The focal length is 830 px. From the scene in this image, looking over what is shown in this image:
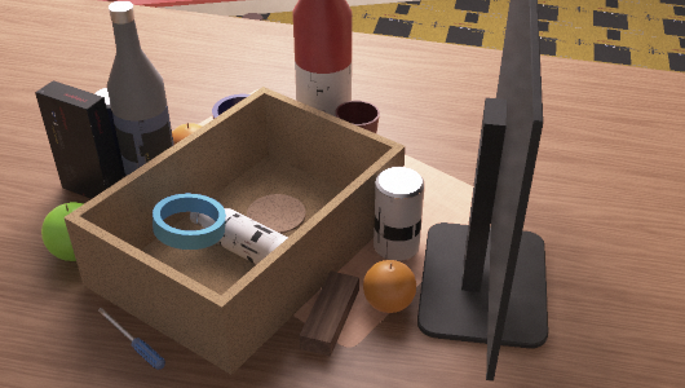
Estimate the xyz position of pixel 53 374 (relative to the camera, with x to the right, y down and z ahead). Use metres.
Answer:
(-0.346, 0.217, 1.009)

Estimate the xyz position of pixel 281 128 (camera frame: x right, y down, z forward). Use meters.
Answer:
(-0.094, -0.101, 1.293)

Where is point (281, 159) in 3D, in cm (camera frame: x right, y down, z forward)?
(-9.8, -5.5, 133.4)

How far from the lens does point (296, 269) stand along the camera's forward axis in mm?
1041

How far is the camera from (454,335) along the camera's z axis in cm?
104.0

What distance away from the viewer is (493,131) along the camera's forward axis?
93.5cm

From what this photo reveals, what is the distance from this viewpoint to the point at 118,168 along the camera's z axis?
1243mm

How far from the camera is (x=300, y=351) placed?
1034 mm

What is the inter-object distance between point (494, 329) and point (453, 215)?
438 mm

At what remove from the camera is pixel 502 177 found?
0.93 metres

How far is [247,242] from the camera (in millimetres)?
1121

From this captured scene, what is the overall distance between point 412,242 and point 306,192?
214 millimetres

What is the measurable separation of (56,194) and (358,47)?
25.53 inches

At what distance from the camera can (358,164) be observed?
1.23m

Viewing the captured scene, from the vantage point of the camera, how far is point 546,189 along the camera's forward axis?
1.28 m

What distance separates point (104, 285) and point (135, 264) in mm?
109
